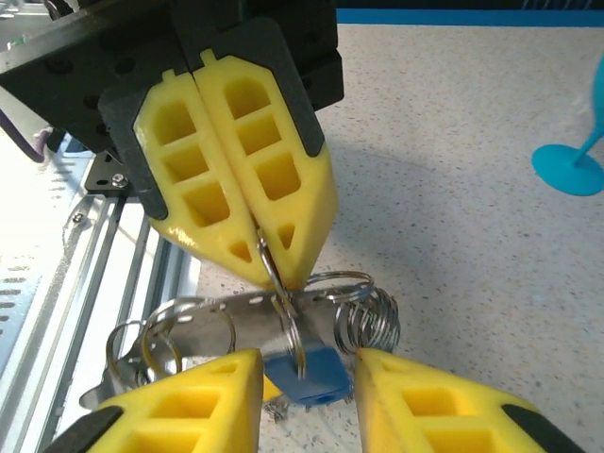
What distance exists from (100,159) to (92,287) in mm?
142

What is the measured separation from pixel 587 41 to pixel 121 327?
721 mm

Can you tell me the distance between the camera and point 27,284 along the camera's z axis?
296mm

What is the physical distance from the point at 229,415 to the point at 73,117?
108 millimetres

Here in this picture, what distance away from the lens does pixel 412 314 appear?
292mm

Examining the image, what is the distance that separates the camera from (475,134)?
0.42m

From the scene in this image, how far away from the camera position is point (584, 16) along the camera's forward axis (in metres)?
0.62

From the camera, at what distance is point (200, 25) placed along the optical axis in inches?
3.90

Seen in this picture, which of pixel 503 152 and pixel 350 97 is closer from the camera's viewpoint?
pixel 503 152

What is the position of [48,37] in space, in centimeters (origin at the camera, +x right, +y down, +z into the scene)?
(-7.2, -5.4, 10.3)

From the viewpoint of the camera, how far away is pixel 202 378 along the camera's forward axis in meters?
0.07

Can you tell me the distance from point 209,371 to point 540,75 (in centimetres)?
58.9

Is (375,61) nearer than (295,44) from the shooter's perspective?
No

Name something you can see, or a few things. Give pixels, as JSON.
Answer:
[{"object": "blue-headed key", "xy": [307, 377]}, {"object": "keyring", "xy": [285, 310]}]

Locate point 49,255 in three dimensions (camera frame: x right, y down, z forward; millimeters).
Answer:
(-216, 21, 311)

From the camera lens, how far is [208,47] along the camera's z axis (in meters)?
0.10

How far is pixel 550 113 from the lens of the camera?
447mm

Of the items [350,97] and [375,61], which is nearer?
[350,97]
